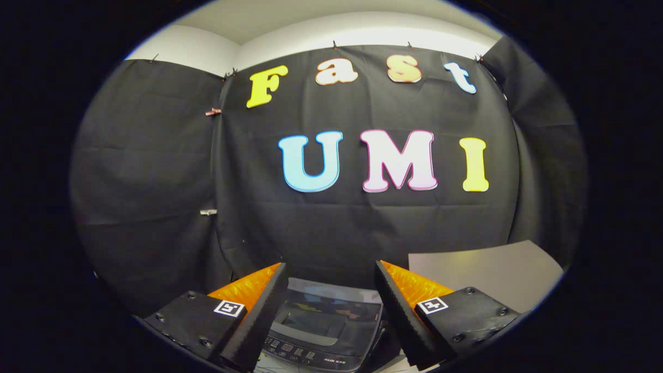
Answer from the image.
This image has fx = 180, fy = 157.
Q1. Where along the depth axis is the surface at <320, 194>, counting from the camera in inches? Spell it out.
A1. thirty-three inches

Q2. Where along the depth axis is the surface at <441, 249>, counting from the camera in inches? Spell it out.
A2. twenty-eight inches

Q3. Where along the depth axis is the surface at <275, 93>, counting from the camera in inches? Spell it out.
A3. thirty-five inches

